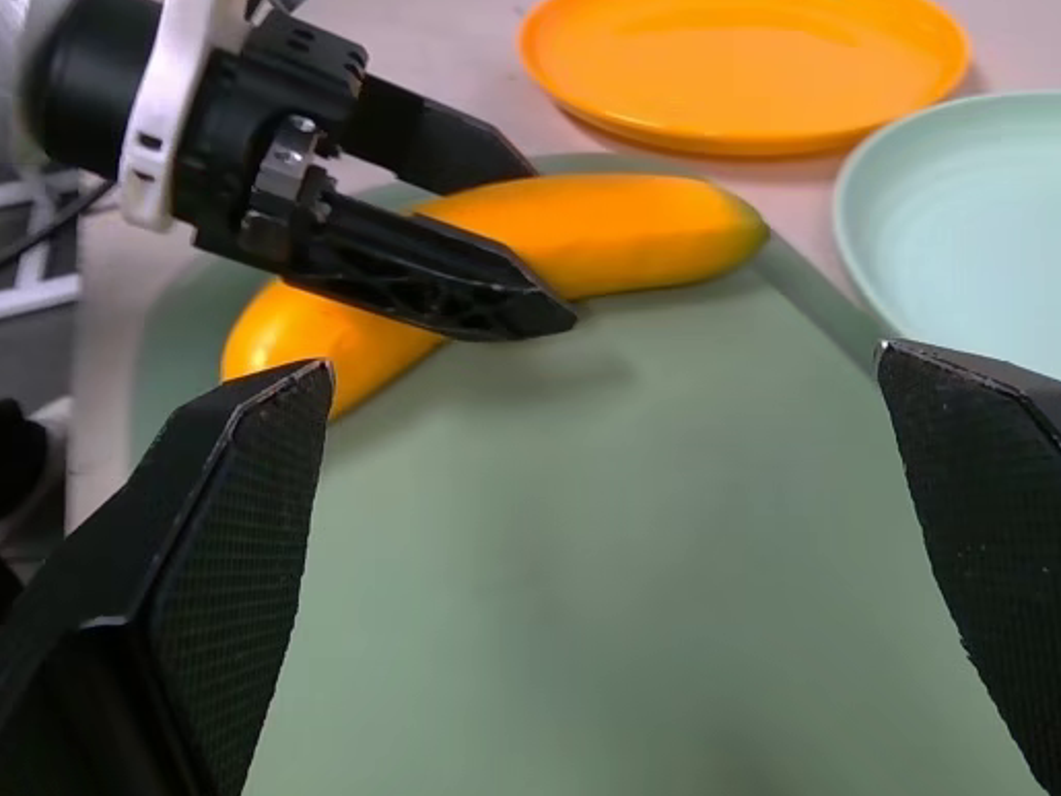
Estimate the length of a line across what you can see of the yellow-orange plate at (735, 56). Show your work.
Actual span ≈ 19.2 cm
Opposite edges: (524, 56), (967, 56)
Span in pixels = 967 - 524 = 443 px
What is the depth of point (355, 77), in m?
0.212
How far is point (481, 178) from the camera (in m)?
0.285
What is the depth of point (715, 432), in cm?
21.8
